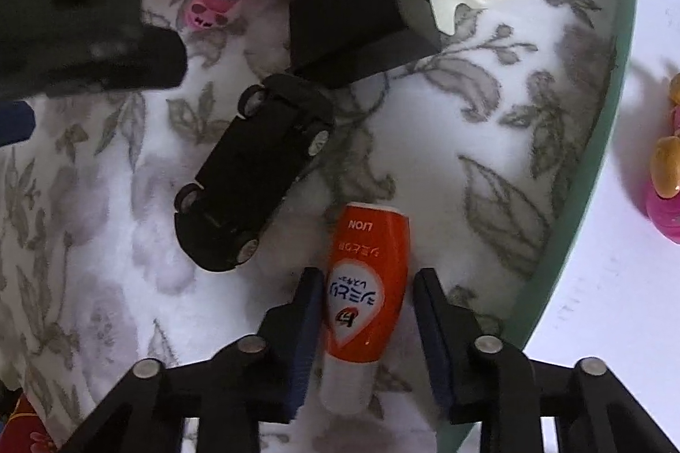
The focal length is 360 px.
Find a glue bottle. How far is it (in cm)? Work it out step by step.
Location: (367, 273)
Endpoints: (325, 304), (398, 316)
Apparent size = sqrt((398 - 325)^2 + (316 - 304)^2) = 74 px
True size ≈ 2.4 cm
Depth = focal length * true size / apparent size = 360 * 2.4 / 74 = 11.7 cm
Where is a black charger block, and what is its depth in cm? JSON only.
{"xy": [364, 21], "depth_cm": 10.5}
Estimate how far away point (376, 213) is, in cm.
11.2
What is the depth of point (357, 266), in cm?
10.8
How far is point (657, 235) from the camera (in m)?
0.112
